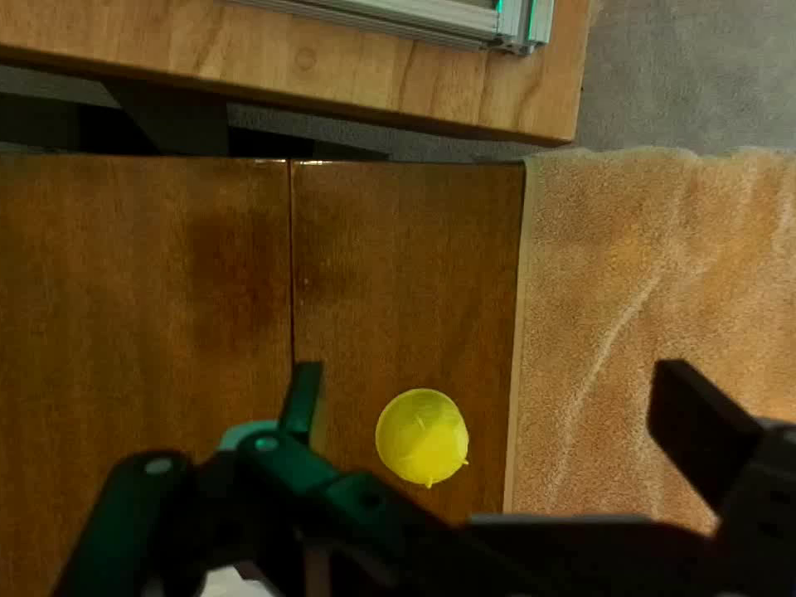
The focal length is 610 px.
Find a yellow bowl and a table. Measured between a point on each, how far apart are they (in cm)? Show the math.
Yellow bowl: at (422, 437), depth ≈ 36.2 cm
Table: at (90, 289), depth ≈ 35.3 cm
Difference in the image plane ≈ 21.2 cm
Depth difference = 36.2 - 35.3 = 0.9 cm
Distance = √(difference in the image plane² + depth difference²) = √(21.2² + 0.9²) = 21.2 cm
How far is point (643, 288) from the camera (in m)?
0.404
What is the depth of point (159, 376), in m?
0.366
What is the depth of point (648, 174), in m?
0.399
